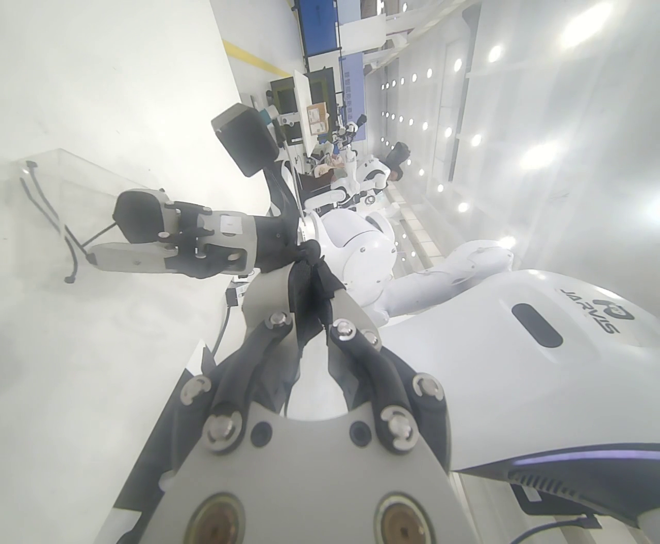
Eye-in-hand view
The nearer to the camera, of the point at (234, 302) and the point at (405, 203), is the point at (234, 302).
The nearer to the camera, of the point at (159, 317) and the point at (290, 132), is the point at (159, 317).
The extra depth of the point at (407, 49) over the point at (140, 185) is five hundred sixteen centimetres.
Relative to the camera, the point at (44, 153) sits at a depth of twenty centimetres.
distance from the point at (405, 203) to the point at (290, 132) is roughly four hundred fifty-four centimetres
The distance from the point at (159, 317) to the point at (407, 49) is seven hundred seventy-six centimetres.
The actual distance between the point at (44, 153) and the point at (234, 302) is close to thirty-two centimetres.
